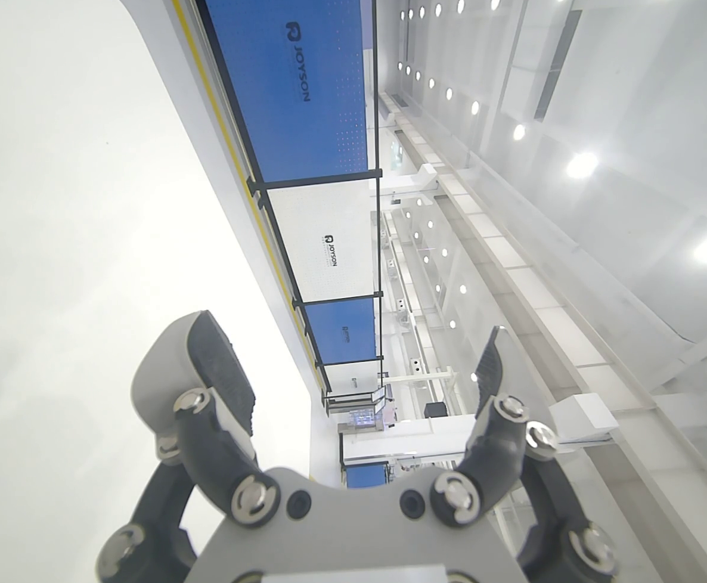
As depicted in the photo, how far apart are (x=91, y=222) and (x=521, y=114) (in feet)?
17.123

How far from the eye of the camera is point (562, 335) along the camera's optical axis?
3510 millimetres

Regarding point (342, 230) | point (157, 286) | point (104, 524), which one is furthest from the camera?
point (342, 230)

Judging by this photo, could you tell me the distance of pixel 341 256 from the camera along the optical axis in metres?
2.586

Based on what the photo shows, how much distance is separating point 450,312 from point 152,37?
582.3cm

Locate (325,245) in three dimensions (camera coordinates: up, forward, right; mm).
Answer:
(418, 2525, -253)

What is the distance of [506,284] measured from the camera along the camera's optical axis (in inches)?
184.59

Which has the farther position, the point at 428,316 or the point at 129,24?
the point at 428,316

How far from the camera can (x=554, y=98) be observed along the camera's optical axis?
3485mm

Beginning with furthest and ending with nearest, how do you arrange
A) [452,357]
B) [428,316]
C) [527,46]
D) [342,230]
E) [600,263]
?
[428,316], [452,357], [527,46], [600,263], [342,230]

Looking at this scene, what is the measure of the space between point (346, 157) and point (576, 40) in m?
3.226

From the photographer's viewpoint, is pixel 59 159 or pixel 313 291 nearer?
pixel 59 159

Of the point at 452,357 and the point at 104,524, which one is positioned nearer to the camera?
the point at 104,524

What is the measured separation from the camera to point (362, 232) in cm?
244.3

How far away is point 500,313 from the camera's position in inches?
186.97

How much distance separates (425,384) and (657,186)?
14.336 ft

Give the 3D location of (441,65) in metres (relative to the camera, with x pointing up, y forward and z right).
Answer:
(4.642, 5.889, 1.811)

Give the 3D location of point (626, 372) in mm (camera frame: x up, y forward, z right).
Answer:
(-915, 2937, 3129)

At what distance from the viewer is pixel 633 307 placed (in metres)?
2.883

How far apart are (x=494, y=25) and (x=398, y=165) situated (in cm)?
293.1

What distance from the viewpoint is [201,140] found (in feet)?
5.472

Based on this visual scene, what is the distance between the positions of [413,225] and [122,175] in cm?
720.0

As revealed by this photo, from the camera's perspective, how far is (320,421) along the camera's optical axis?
10.893 ft
